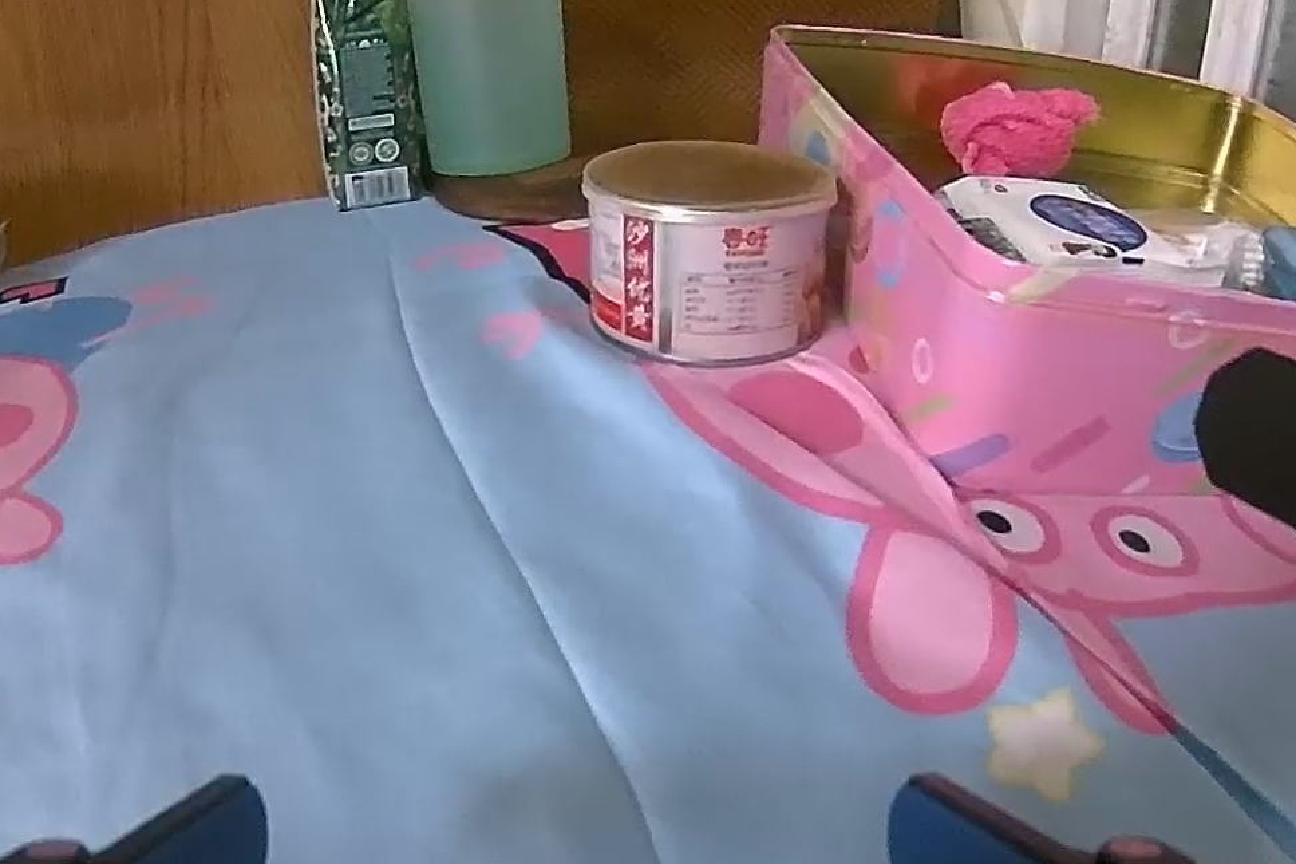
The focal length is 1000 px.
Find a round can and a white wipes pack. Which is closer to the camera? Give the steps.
Round can: pixel (708, 256), depth ~ 28.4 cm
White wipes pack: pixel (1077, 229), depth ~ 32.0 cm
Depths: 28.4 < 32.0
Closer to the camera: round can
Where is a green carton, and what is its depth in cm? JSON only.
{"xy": [367, 95], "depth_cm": 43.1}
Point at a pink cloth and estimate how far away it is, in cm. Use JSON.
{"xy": [1016, 122], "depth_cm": 41.4}
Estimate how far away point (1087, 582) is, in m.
0.231
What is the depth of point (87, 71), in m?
0.425
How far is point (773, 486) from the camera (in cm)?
24.8
